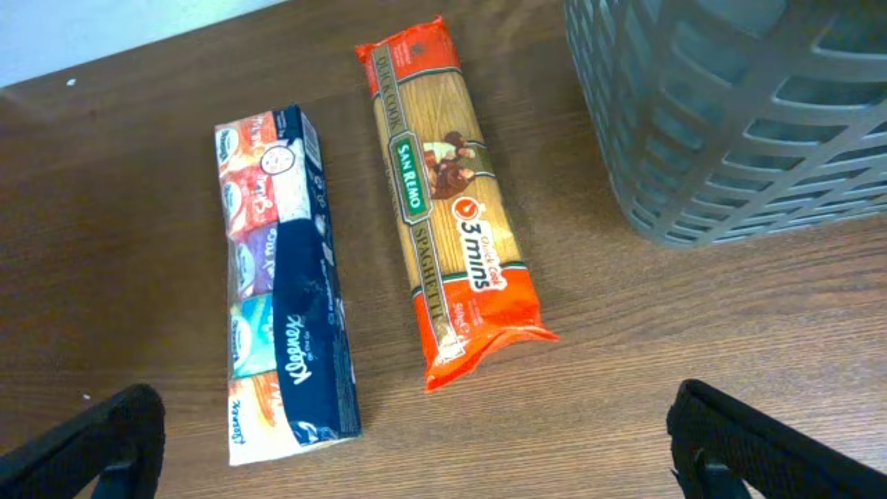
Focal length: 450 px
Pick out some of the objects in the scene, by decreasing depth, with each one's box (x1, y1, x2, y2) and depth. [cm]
- spaghetti packet: [356, 17, 557, 391], 30.3 cm
- gray plastic basket: [565, 0, 887, 247], 15.1 cm

